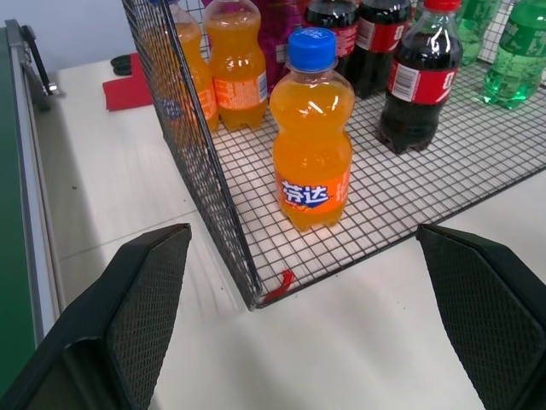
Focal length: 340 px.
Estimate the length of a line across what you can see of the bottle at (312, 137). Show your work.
Physical span: about 15.6 cm
Endpoints: (312, 28), (312, 225)
Span in pixels = 225 - 28 = 197 px
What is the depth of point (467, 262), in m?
0.079
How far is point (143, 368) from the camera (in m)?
0.069
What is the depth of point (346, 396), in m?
0.221
